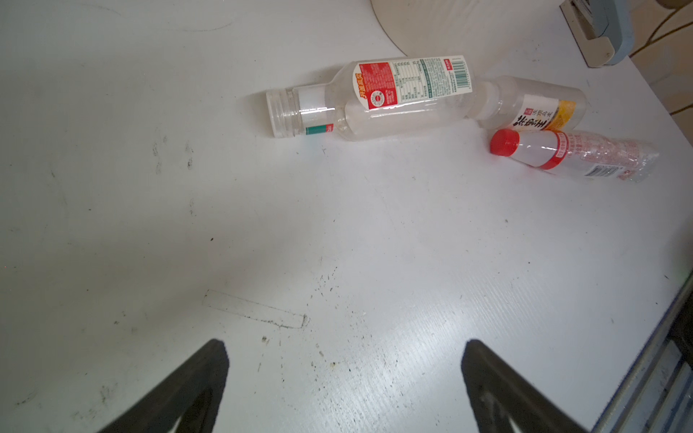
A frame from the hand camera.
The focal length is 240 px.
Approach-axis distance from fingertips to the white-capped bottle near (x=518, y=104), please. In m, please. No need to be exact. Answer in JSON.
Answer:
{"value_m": 0.24}
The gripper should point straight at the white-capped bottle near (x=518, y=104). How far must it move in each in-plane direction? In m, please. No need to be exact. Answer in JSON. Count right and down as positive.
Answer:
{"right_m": 0.20, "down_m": -0.07}
